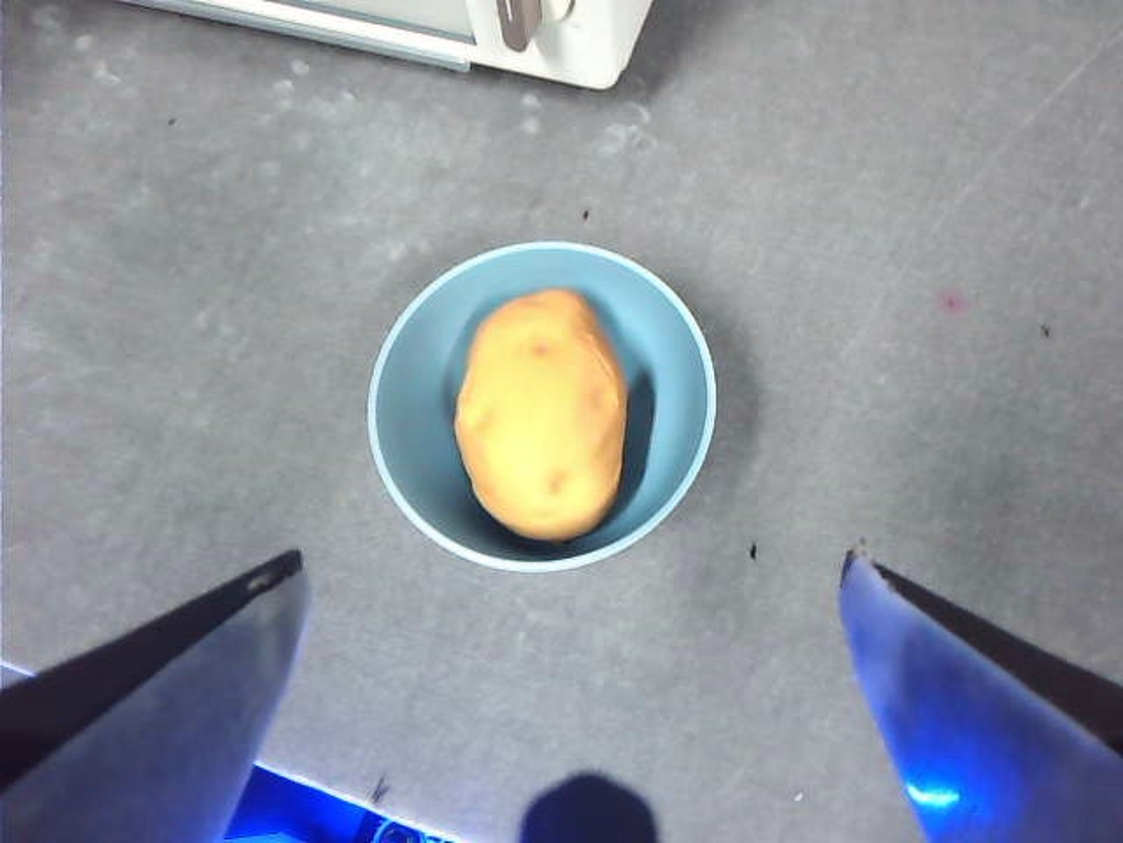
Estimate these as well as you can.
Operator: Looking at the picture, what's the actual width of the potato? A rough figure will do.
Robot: About 6 cm.
